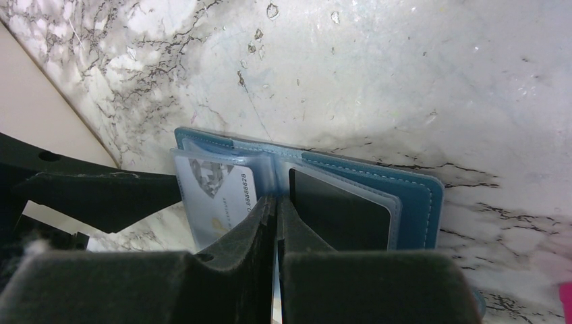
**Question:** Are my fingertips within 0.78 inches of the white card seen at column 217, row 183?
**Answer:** no

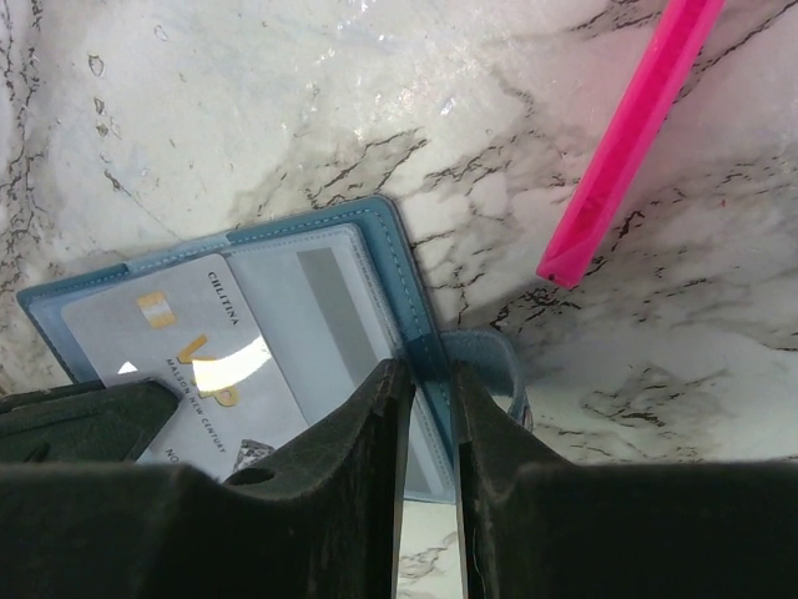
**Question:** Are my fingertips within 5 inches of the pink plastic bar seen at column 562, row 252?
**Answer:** yes

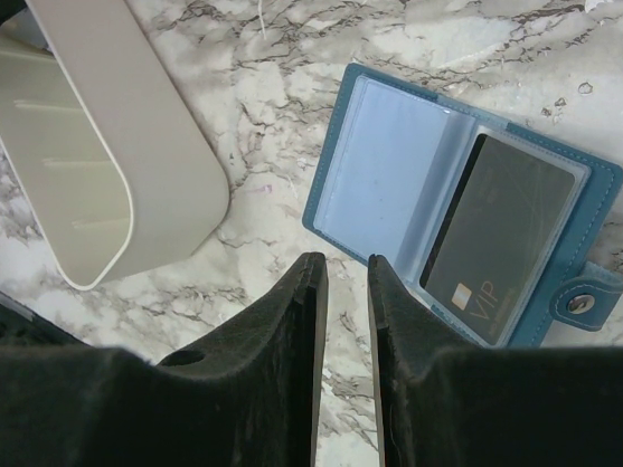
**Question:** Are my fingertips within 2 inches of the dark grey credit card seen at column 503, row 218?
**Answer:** no

